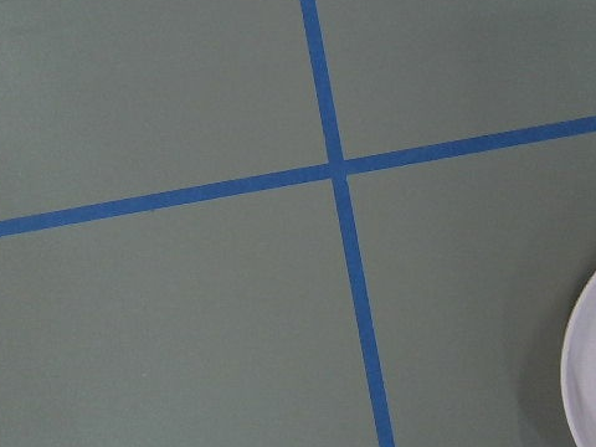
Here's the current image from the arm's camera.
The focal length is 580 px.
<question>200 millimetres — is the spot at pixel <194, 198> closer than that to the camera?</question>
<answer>No.</answer>
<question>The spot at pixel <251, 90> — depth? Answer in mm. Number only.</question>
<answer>377</answer>
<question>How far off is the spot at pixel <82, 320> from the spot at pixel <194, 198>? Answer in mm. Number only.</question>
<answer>108</answer>
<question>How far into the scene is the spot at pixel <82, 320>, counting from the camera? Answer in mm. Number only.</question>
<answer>379</answer>
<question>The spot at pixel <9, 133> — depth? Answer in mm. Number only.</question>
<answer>382</answer>
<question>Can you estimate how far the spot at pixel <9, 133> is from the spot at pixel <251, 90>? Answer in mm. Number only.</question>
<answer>160</answer>
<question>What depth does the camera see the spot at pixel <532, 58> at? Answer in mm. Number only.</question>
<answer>372</answer>
